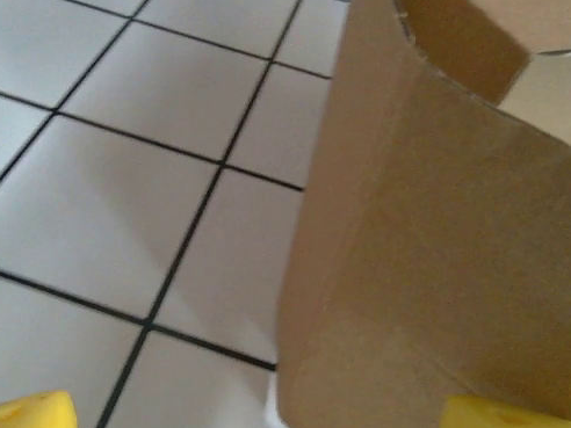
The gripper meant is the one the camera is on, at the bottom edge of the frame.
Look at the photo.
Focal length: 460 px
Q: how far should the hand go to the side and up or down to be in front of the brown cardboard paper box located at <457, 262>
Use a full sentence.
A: The end effector points straight at the brown cardboard paper box located at <457, 262> after shifting 0.031 m to the right and 0.038 m up.
